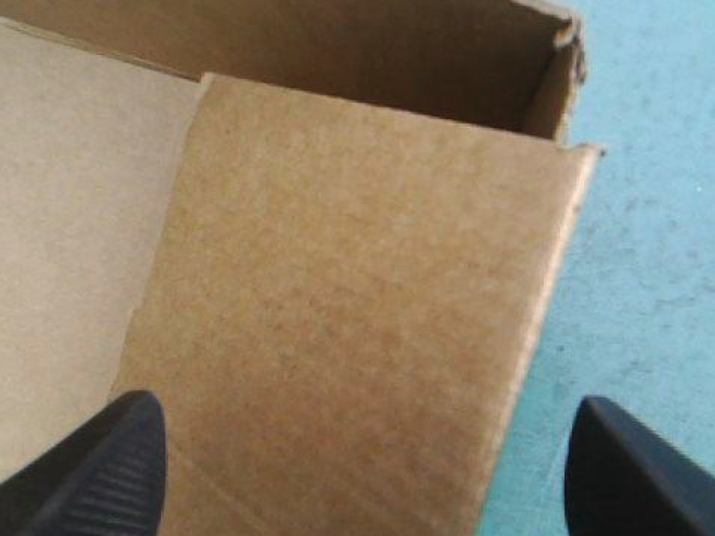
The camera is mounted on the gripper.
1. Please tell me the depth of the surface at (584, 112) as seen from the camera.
22.1cm
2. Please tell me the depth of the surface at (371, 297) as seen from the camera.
12.5cm
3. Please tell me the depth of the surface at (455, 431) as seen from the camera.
11.1cm
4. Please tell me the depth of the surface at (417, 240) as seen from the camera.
11.9cm
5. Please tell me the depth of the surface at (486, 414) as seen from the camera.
10.8cm
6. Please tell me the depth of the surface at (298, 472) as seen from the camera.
13.2cm
